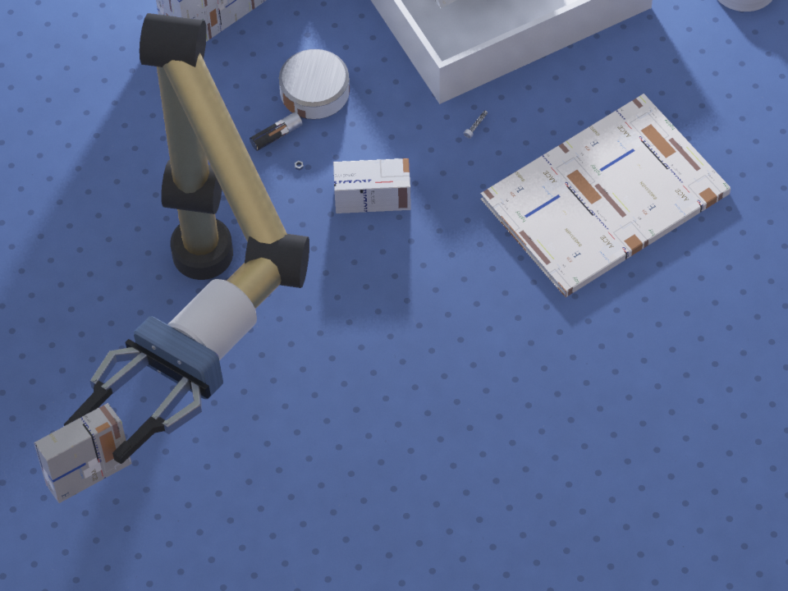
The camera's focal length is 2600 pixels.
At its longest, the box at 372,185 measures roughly 0.09 metres.
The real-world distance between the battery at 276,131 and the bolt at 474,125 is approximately 0.24 metres.
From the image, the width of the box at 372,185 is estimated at 0.06 metres.
